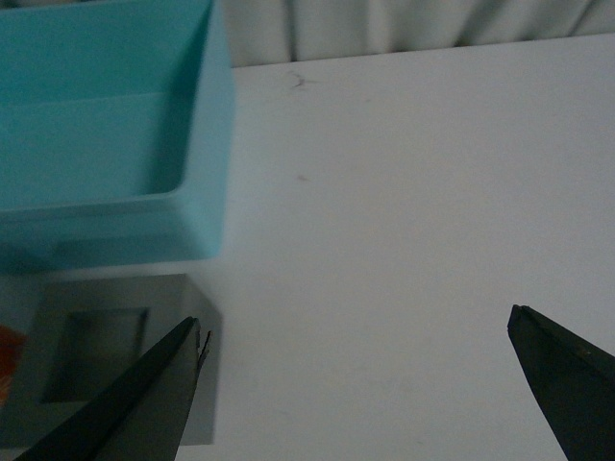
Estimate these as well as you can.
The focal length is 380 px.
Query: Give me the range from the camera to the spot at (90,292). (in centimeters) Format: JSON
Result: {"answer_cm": 23.5}
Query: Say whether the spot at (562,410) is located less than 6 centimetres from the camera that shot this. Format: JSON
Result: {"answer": false}
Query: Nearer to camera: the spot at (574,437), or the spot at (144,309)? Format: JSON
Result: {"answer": "spot at (574,437)"}
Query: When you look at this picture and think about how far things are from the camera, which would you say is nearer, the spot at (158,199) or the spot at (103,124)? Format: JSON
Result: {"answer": "spot at (158,199)"}
